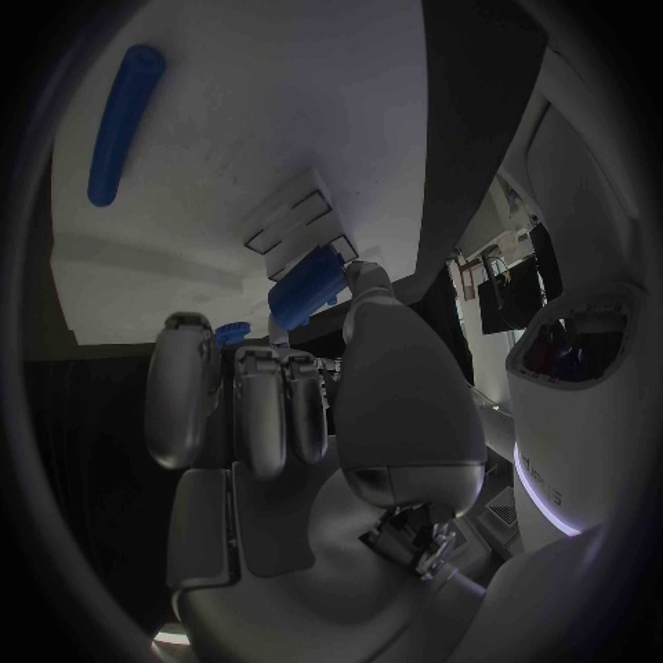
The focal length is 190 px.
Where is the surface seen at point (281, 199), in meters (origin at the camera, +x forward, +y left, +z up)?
(0.093, 0.026, 0.059)

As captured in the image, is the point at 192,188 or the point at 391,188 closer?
the point at 192,188

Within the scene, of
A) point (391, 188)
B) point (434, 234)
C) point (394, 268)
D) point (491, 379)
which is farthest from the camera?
point (491, 379)

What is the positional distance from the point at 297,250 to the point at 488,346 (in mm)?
3124

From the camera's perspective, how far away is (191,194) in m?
0.07

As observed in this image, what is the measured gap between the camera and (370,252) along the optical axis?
0.624 feet

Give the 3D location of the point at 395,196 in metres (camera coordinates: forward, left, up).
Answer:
(0.119, -0.051, 0.080)

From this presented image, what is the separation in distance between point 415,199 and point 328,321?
0.41 m

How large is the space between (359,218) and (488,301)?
147.2 cm

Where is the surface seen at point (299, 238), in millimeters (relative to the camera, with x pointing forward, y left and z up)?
(116, 18, 49)

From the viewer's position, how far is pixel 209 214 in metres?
0.09

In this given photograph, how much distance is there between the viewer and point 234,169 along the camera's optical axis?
0.229 feet

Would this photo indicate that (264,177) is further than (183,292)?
No

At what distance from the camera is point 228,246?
0.389 feet

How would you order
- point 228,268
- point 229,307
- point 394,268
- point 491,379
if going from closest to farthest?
point 228,268 < point 229,307 < point 394,268 < point 491,379

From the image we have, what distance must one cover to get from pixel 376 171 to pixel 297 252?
0.07 meters

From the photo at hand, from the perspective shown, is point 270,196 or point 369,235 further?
point 369,235

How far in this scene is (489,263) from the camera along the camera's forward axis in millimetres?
909

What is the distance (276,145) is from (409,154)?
76 millimetres

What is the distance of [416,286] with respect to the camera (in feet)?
1.38

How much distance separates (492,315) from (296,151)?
152.3 centimetres

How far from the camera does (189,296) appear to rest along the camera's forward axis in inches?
5.25

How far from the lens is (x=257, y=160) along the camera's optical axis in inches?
2.79
